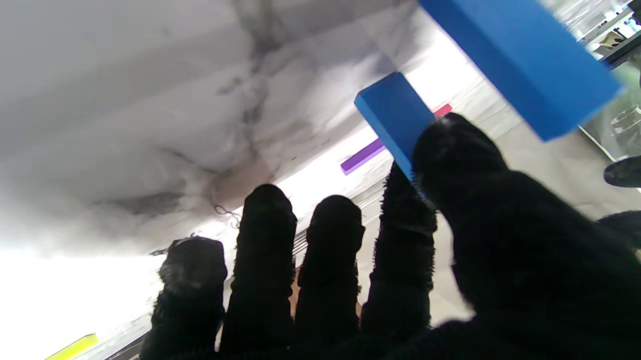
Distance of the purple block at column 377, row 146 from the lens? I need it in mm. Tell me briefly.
It's roughly 191 mm from the lens.
